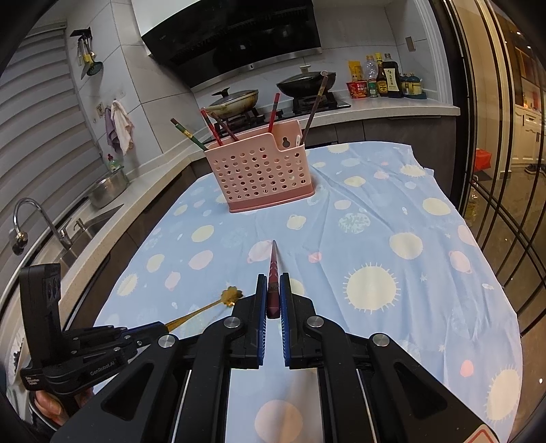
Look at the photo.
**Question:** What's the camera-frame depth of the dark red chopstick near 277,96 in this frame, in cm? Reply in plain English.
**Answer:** From the lens, the dark red chopstick near 277,96 is about 34.7 cm away.

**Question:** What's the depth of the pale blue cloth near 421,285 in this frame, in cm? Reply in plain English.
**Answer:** From the lens, the pale blue cloth near 421,285 is about 19.8 cm away.

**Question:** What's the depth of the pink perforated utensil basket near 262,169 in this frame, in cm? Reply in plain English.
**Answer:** From the lens, the pink perforated utensil basket near 262,169 is about 37.8 cm away.

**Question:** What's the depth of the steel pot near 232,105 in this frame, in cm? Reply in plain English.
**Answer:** From the lens, the steel pot near 232,105 is about 91.8 cm away.

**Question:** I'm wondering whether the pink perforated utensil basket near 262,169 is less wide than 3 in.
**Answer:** no

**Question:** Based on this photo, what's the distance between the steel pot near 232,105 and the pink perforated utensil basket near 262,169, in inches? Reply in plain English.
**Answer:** As the crow flies, the steel pot near 232,105 to the pink perforated utensil basket near 262,169 is 30.3 in.

